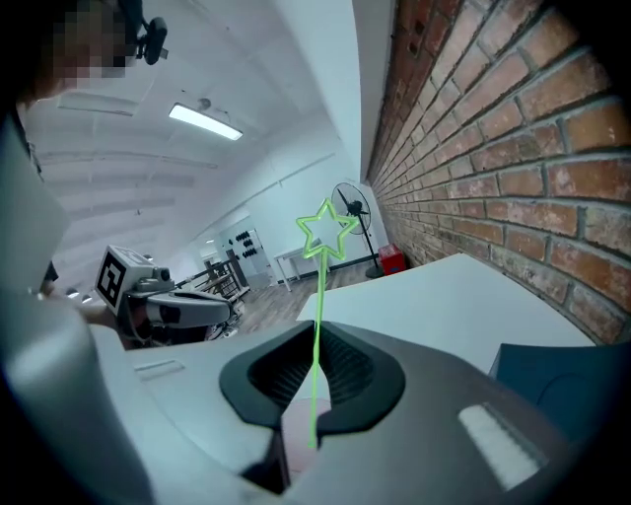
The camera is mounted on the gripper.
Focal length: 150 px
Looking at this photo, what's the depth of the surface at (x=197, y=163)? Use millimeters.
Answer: 2541 mm
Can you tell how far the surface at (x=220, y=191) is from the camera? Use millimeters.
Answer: 3263 mm
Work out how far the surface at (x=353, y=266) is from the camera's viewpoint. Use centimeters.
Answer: 285.1 cm
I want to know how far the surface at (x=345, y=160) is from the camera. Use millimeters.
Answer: 2390 mm
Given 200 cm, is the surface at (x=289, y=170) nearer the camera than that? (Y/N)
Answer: N
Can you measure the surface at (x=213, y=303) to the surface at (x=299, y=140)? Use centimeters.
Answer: 317.7 cm
